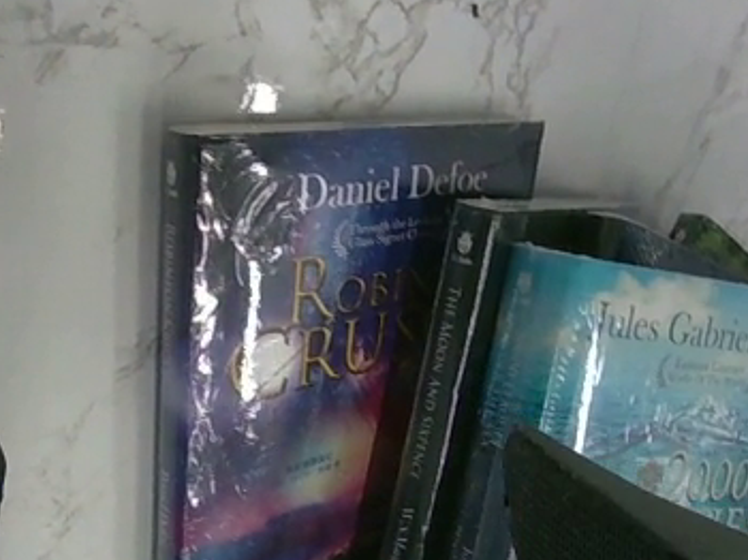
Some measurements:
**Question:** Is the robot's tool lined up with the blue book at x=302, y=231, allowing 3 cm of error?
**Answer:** No.

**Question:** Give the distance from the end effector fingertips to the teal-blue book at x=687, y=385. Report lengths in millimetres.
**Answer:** Close to 191 mm.

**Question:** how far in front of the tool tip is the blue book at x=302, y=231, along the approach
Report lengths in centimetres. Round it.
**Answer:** Approximately 10 cm.

